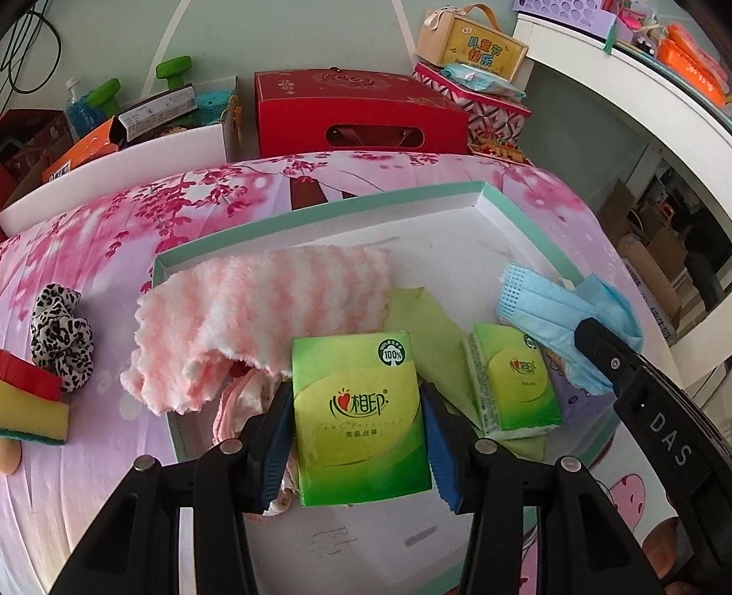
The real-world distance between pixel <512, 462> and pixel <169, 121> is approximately 49.4 cm.
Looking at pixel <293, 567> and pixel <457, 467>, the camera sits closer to pixel <457, 467>.
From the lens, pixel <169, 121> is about 30.3 cm away.
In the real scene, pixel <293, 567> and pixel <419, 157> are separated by 39.4 cm, point to point.
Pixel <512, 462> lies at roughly 6.7 cm from the camera.
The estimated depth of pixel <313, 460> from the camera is 9.0 cm.
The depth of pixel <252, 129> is 43.0 cm.
